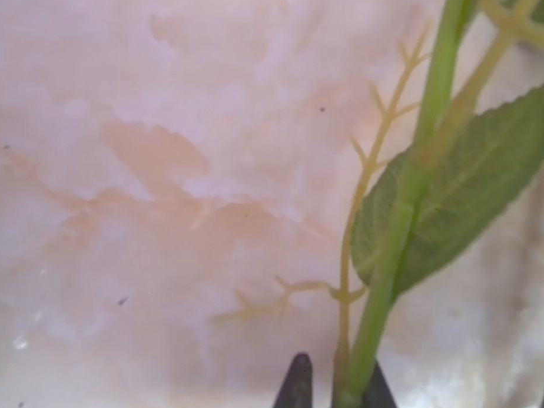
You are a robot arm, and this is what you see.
**what depth is point 112,242 at
In inches, please.**
4.5

**what depth is point 348,182 at
In inches, please.**
4.0

**what depth is point 22,200 at
In inches, please.**
4.6

**what depth is point 140,166 at
In inches, please.**
4.4

**what depth is point 424,365 at
In inches, please.**
4.1

**what depth is point 463,300 at
In inches, please.**
3.9

**Find the distance between point 22,200 and point 207,345. In inches, please.**
2.4

